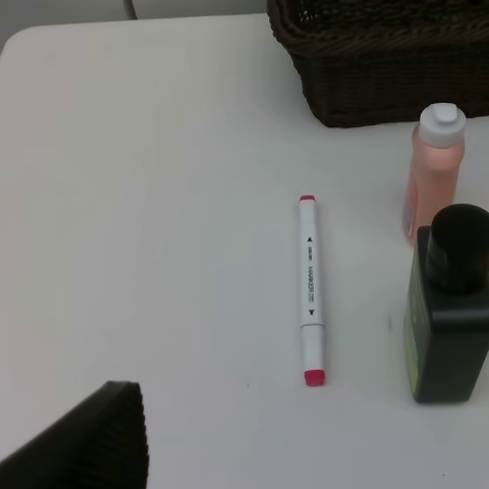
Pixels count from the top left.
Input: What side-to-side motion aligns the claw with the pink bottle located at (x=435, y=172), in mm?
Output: right by 69 mm
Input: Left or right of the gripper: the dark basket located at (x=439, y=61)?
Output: right
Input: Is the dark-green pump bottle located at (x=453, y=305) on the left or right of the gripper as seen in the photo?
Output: right
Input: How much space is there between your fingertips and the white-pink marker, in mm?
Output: about 291 mm
